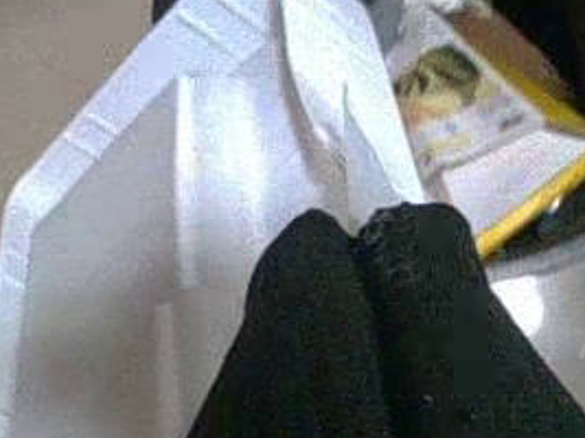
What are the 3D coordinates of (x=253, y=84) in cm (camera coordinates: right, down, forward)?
(-0.7, -2.5, 16.4)

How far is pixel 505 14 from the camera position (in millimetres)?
588

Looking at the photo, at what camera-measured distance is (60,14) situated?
686 mm

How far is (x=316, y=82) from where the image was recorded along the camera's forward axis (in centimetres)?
15.0

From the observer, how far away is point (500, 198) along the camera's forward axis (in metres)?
0.459

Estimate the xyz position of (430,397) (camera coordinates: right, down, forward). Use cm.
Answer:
(1.0, 1.3, 6.6)

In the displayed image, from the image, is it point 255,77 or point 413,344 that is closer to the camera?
point 413,344

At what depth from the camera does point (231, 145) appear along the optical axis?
0.540 ft

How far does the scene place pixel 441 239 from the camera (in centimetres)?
8.1

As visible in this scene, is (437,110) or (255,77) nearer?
(255,77)

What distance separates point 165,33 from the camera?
0.613ft

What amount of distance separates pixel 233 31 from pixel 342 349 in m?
0.113

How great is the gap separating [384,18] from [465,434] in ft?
1.585

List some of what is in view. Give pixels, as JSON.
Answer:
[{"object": "white foam tray", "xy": [147, 379]}]

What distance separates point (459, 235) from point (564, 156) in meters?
0.392

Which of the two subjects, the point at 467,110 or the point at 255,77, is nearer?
the point at 255,77

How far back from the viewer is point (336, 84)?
5.94 inches
